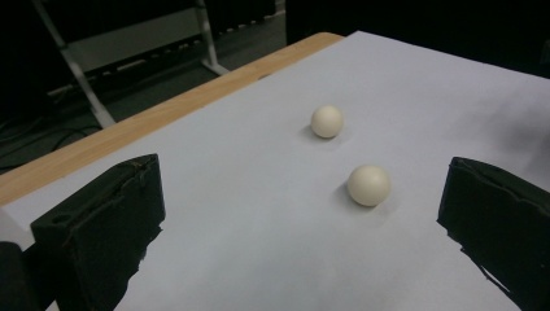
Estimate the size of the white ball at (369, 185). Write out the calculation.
Physical span ≈ 3.7 cm
Edges: (348, 185), (389, 185)
Span in pixels = 389 - 348 = 41 px
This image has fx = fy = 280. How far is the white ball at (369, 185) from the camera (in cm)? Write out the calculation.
Depth = focal length · physical span / span in pixels = 280 · 3.7 / 41 = 25.3 cm
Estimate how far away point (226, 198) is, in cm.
29.7
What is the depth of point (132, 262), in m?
0.070
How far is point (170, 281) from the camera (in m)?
0.236
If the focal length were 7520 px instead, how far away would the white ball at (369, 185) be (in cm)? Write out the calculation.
Depth = focal length · physical span / span in pixels = 7520 · 3.7 / 41 = 678.6 cm
